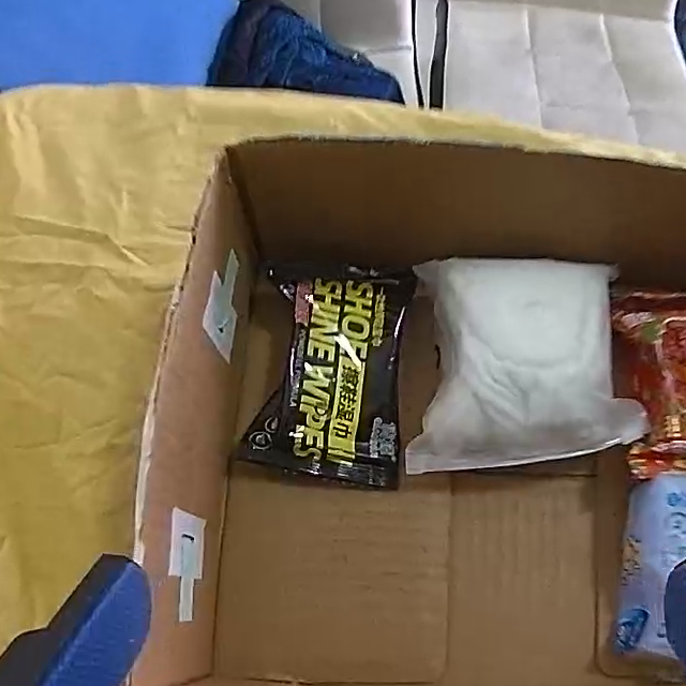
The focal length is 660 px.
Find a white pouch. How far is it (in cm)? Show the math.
Pixel: (521, 327)
Edges: (512, 259), (527, 462)
Size in the image = sqrt((527 - 512)**2 + (462 - 259)**2) = 204 px
True size ~ 10.5 cm
Depth = focal length * true size / size in the image = 660 * 10.5 / 204 = 34.0 cm
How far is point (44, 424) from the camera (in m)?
0.34
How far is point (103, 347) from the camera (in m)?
0.36
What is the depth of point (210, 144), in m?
0.43
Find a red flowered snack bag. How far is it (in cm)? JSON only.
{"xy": [670, 361], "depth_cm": 33.6}
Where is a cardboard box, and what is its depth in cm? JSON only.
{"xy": [438, 608], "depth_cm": 31.9}
